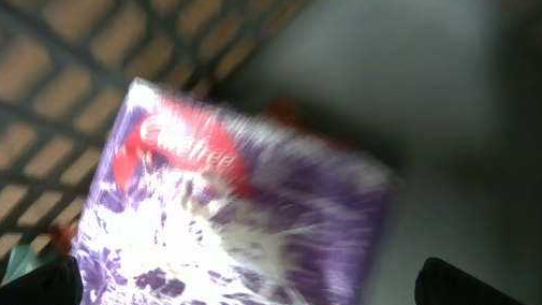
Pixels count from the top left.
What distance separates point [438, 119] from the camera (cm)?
About 20.2 centimeters.
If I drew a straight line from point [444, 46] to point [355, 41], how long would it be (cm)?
About 5.0 centimeters.
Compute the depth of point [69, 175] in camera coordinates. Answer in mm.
About 176 millimeters.
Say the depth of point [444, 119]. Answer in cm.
About 20.2 centimeters.
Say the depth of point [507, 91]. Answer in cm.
About 19.7 centimeters.
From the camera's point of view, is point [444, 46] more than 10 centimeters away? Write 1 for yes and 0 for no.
1
